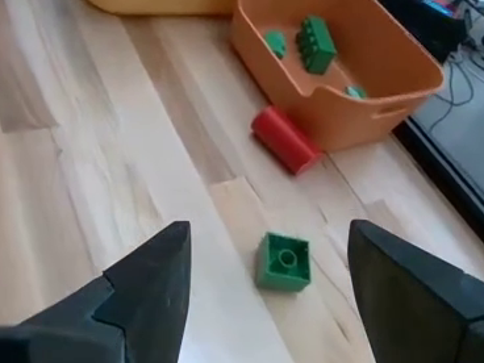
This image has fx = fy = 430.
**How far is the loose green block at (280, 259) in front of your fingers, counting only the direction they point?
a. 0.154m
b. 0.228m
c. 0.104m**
a

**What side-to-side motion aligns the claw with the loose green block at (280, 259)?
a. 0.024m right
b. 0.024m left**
a

